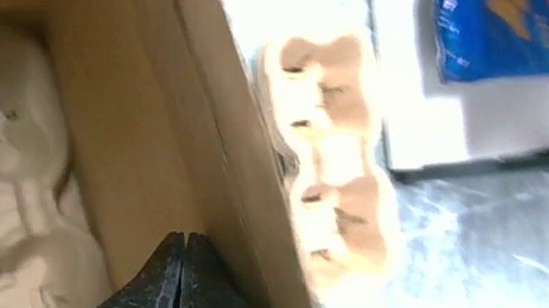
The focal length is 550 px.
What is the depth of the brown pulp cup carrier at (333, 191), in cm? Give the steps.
Physical size ≈ 19.6 cm
Edge pixels: (311, 39), (348, 291)
Apparent size = sqrt((348 - 311)^2 + (291 - 39)^2) = 255 px
Depth = focal length * physical size / apparent size = 550 * 19.6 / 255 = 42.3 cm
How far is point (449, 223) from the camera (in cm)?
55.7
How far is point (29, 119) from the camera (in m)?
0.31
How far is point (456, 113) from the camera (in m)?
0.52
